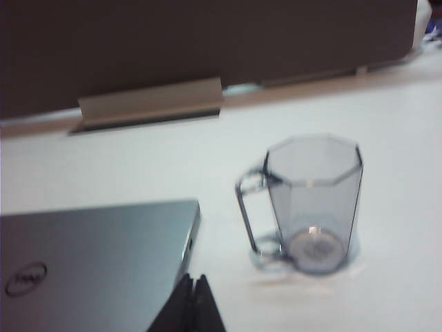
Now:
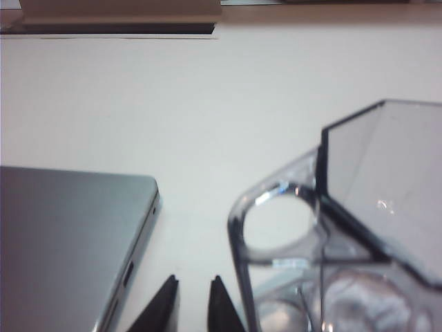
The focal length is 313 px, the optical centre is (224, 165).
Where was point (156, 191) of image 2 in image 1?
[198, 205]
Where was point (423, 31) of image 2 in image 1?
[363, 95]
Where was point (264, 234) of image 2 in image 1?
[261, 220]
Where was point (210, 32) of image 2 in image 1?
[218, 114]
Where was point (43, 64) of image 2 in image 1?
[108, 149]
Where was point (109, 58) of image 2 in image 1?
[152, 140]
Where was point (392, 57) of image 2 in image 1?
[340, 115]
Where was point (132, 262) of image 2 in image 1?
[191, 239]
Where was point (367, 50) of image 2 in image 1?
[324, 113]
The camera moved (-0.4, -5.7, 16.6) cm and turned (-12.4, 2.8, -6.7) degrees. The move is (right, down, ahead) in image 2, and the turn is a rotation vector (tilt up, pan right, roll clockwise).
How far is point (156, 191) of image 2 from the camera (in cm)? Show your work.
In image 1: (198, 205)
Lens distortion: small
Corrected for the turn = (198, 205) rotated by (12.4, -2.8, 6.7) degrees = (182, 133)
Shift in y = 133 - 191 = -58 px
Pixels from centre = 133 - 165 = -32 px
Depth = (focal length × move down - pixels from centre × move ahead) / shift = (313 × (-5.7) - (-32) × 16.6) / (-58) = (-1784.1 - (-531.2)) / (-58) = -1252.9 / (-58) = 21.6 cm
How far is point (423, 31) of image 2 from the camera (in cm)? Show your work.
In image 1: (363, 95)
Lens distortion: small
Corrected for the turn = (363, 95) rotated by (12.4, -2.8, 6.7) degrees = (365, 39)
Shift in x = 365 - 423 = -58 px
Pixels from centre = 365 - 224 = 141 px
Depth = (focal length × move right - pixels from centre × move ahead) / shift = (313 × (-0.4) - 141 × 16.6) / (-58) = (-125.2 - 2340.6) / (-58) = -2465.8 / (-58) = 42.5 cm
